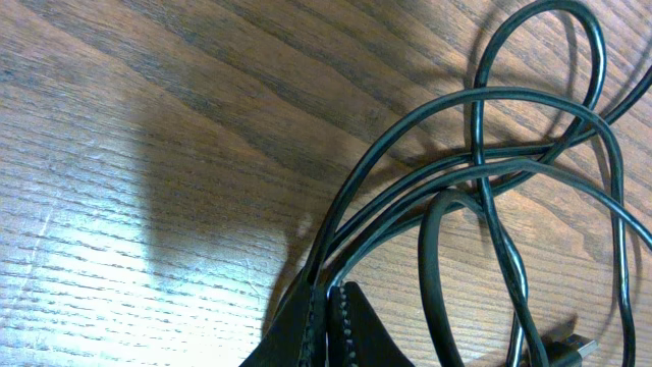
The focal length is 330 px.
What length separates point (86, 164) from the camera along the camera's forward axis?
9.3 cm

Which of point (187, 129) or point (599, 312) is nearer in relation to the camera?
point (187, 129)

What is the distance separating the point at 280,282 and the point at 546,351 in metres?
0.15

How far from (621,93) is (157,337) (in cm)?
22.5

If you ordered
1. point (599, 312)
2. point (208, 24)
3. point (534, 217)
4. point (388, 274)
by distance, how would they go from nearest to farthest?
1. point (208, 24)
2. point (388, 274)
3. point (534, 217)
4. point (599, 312)

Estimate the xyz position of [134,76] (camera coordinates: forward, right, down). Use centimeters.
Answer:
(9.3, -5.5, -3.0)

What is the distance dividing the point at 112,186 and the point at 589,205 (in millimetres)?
206

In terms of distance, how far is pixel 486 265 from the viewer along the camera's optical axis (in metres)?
0.15

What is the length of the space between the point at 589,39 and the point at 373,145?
110 millimetres

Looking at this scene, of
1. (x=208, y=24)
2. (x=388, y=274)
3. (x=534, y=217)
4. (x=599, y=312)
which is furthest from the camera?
(x=599, y=312)

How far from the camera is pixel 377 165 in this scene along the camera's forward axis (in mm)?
123

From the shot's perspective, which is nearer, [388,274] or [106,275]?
[106,275]

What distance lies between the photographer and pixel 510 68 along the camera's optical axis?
13.4 centimetres

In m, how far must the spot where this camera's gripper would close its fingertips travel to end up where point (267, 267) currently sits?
0.03

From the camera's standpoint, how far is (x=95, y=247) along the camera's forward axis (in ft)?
0.32

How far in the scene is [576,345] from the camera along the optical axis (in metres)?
0.17

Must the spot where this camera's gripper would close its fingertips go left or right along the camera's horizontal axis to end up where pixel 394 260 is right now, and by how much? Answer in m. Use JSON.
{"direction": "right", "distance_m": 0.027}

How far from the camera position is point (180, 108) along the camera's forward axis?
0.10 meters

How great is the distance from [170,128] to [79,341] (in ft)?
0.23

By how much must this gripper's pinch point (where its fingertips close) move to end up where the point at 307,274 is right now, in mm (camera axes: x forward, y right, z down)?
(19, -6, -2)

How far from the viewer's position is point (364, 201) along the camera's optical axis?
12.3 cm

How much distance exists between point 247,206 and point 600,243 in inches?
7.20

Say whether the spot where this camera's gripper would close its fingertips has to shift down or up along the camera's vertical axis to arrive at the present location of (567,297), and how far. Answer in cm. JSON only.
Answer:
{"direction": "down", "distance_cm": 2.6}

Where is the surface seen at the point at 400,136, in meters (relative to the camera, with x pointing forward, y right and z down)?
(0.118, 0.026, -0.017)

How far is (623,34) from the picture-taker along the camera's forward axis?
152 mm

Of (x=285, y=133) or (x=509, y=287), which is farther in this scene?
(x=509, y=287)

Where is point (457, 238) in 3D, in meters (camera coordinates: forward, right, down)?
(0.141, 0.055, 0.023)
